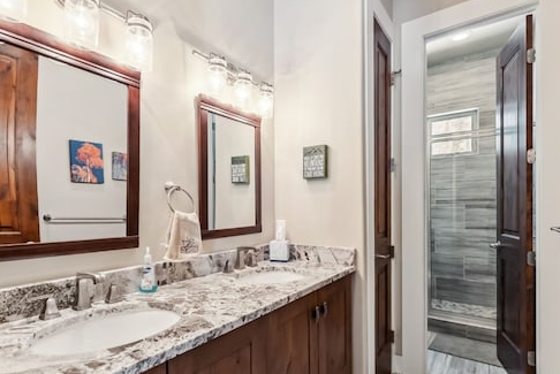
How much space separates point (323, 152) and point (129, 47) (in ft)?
4.01

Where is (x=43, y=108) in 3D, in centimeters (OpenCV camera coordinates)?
(-83, -27, 112)

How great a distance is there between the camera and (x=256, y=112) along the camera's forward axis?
7.18 ft

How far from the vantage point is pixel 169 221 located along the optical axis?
1.55m

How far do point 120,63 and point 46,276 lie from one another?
0.89 metres

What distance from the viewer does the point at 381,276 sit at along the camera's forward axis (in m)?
2.33

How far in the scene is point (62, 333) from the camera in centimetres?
98

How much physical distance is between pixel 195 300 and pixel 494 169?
3194mm

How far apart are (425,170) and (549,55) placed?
935 millimetres

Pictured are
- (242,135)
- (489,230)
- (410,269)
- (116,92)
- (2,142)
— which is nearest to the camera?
(2,142)

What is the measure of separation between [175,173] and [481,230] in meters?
3.07

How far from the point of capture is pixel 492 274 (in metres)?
3.30

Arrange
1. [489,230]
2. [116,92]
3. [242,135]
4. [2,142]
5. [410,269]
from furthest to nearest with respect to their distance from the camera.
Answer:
[489,230]
[410,269]
[242,135]
[116,92]
[2,142]

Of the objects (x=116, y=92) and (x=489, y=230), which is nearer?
(x=116, y=92)

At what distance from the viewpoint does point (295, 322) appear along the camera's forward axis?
1.44 metres

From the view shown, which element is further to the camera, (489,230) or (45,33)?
(489,230)

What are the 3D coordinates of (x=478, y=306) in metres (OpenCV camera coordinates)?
(1.93, 1.17, 3.33)

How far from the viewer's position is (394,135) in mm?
2590

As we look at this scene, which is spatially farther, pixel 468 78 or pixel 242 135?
pixel 468 78

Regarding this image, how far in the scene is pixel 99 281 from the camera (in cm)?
118

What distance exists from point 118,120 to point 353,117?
1327mm

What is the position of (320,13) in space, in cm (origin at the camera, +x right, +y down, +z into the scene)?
(26, -112, 220)

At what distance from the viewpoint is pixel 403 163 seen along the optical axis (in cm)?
252
